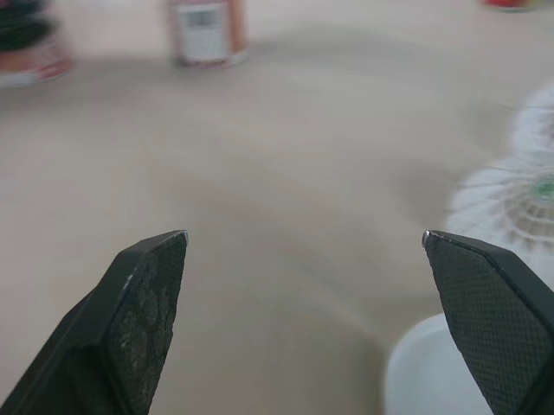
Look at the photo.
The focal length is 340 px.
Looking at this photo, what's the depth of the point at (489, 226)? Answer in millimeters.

159 mm

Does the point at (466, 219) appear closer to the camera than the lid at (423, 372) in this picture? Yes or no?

no

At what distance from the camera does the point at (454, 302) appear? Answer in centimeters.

8.5 cm

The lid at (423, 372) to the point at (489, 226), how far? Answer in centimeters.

8.5 cm

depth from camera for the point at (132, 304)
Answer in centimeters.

6.4 cm

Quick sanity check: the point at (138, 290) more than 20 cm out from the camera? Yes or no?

no

